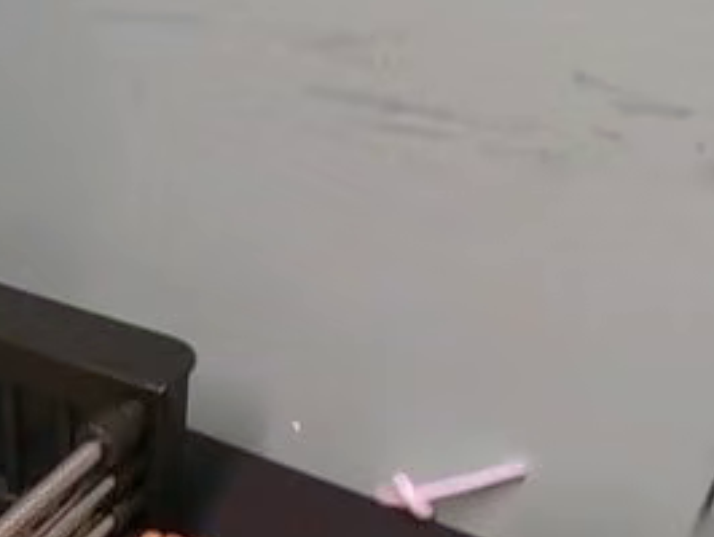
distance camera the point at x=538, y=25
348 mm
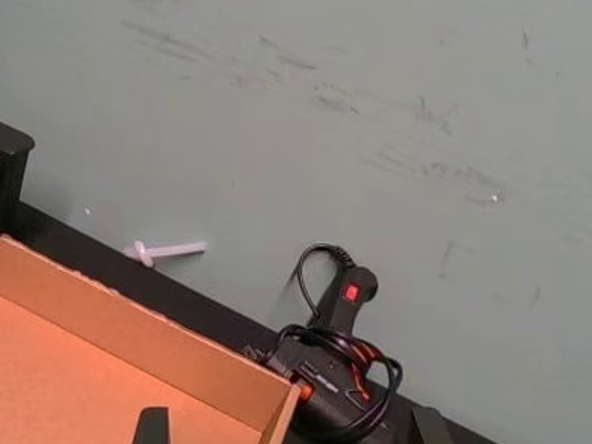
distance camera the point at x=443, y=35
358 mm
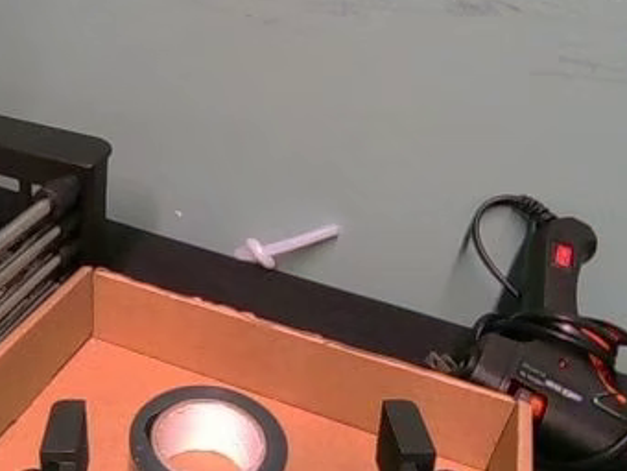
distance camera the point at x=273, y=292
421 mm
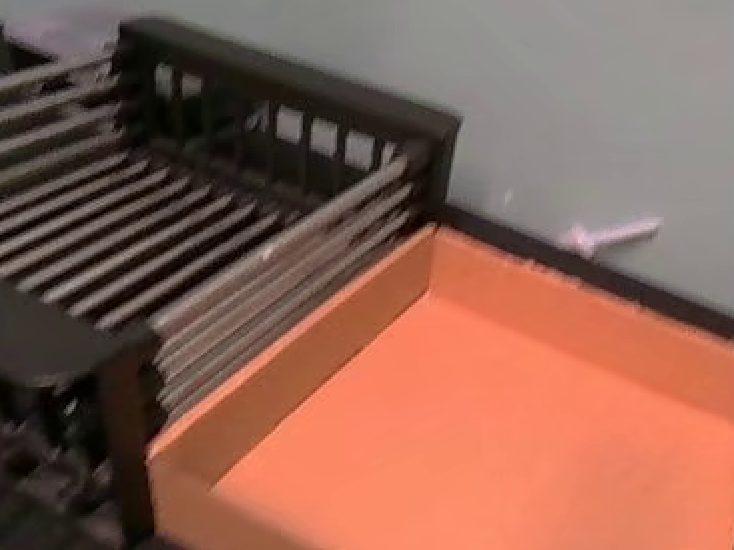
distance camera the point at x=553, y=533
294 mm
